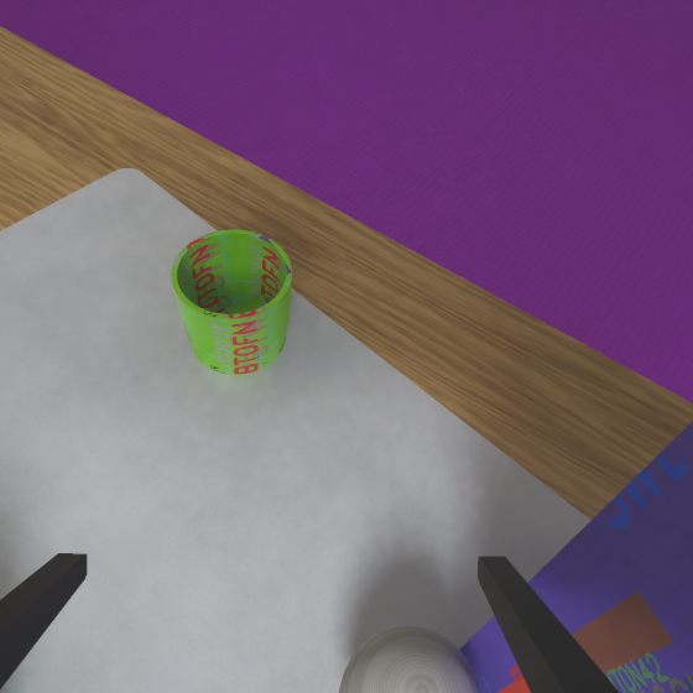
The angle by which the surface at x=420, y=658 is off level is 24°.
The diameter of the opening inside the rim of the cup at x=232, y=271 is 43 millimeters.
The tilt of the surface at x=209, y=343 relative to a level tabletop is 87°.
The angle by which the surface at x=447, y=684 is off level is 23°.
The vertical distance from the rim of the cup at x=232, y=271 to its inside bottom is 36 millimeters.
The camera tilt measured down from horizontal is 54°.
